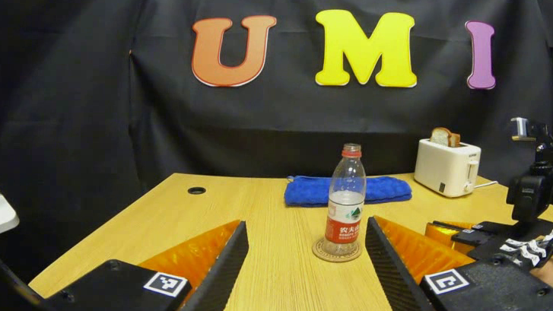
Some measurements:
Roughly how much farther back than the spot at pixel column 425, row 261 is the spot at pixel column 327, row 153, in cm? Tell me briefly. The spot at pixel column 327, row 153 is farther by 65.8 centimetres.
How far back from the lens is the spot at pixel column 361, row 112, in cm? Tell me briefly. Approximately 70.1 centimetres.
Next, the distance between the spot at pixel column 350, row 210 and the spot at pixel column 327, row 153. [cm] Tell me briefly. I get 41.3 centimetres.
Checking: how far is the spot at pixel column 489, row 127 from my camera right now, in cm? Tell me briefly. About 62.0 centimetres.
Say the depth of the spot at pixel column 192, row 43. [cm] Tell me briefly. It's roughly 73.6 centimetres from the lens.
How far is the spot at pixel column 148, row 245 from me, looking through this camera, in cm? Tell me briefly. I'd estimate 38.2 centimetres.
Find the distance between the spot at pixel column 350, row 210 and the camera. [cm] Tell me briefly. About 35.1 centimetres.
